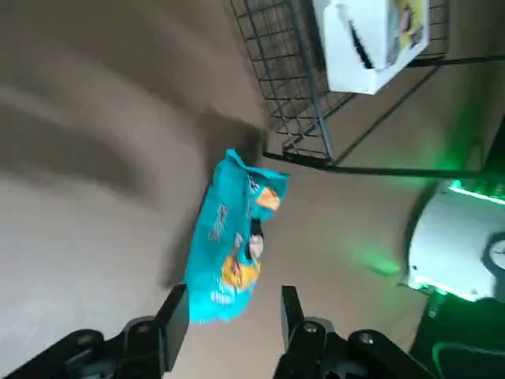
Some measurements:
The physical length of the teal chips packet at <232, 237> comes to roughly 0.107 meters.
A grasp on the teal chips packet at <232, 237> requires a jaw opening of about 0.049 meters.
